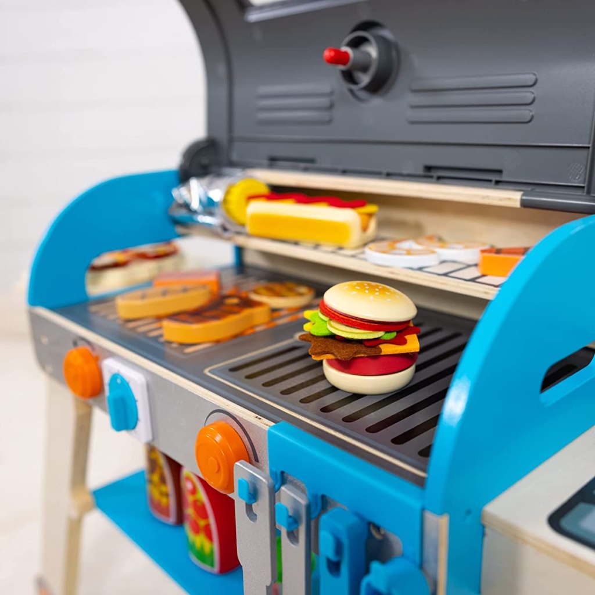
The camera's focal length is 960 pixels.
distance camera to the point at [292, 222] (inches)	29
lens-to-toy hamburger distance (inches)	24
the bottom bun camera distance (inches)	24
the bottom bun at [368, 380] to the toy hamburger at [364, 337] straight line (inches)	1
